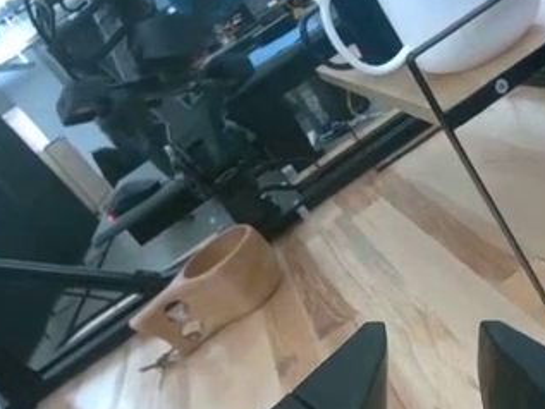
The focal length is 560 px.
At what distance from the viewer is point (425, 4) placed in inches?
11.65

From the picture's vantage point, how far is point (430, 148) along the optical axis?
0.653 meters

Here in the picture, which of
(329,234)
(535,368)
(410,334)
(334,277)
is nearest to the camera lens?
(535,368)

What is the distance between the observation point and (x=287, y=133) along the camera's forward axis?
1.029 meters

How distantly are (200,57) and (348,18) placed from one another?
0.272 metres

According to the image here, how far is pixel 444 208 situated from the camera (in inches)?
20.13

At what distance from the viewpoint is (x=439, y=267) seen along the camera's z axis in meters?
0.437

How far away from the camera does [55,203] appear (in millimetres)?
4025

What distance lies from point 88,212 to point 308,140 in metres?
3.393

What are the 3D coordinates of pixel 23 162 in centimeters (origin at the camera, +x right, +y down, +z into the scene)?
(-158.9, -26.3, 402.2)

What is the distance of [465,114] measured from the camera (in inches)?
11.42

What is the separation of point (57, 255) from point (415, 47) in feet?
12.548

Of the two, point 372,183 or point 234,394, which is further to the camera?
point 372,183

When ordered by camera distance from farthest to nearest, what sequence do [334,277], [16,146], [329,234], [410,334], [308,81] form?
1. [16,146]
2. [308,81]
3. [329,234]
4. [334,277]
5. [410,334]

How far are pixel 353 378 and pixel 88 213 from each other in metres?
4.261

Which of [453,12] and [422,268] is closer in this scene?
[453,12]

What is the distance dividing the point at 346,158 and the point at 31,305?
44.4 centimetres

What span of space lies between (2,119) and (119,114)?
3928mm

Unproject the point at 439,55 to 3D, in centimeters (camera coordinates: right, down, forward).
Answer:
(9.4, -8.4, 30.7)

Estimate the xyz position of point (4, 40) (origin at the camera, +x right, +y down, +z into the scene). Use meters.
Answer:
(-1.695, -1.052, 4.065)

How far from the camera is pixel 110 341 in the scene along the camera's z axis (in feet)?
2.444

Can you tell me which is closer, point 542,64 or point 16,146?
point 542,64

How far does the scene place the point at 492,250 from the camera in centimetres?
40.8
